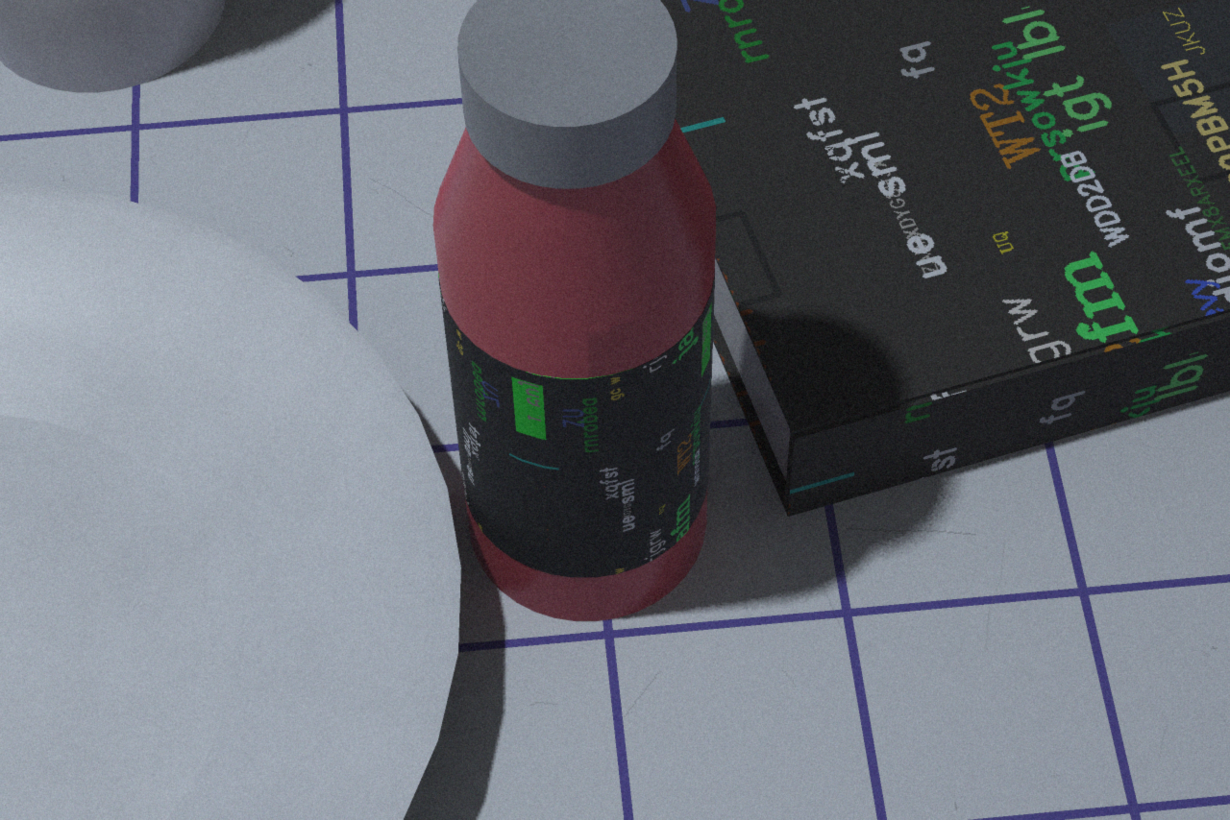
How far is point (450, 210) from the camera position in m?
0.363

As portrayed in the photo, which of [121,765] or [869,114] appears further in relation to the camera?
[869,114]

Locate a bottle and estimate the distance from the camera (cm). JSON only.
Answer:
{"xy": [578, 305], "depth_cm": 35.8}

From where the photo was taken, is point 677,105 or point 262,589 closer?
point 262,589

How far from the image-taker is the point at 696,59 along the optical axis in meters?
0.469

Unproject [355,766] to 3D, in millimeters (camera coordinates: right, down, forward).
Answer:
(-41, 57, 397)

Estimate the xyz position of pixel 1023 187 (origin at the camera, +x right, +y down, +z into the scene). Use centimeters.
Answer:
(7.4, -4.0, 45.0)

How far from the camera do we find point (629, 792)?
0.412 meters

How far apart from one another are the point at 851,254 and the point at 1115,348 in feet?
0.160

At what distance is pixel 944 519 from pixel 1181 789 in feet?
0.207

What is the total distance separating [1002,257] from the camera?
17.37 inches

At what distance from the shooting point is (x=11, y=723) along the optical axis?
1.367 feet

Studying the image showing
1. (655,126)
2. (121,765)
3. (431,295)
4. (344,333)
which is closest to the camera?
(655,126)

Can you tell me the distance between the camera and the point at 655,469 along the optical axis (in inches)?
15.64

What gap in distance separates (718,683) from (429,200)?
11.8 cm

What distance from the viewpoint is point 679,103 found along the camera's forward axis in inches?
18.21

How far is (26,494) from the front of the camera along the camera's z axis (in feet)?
1.450

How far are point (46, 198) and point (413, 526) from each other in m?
0.099
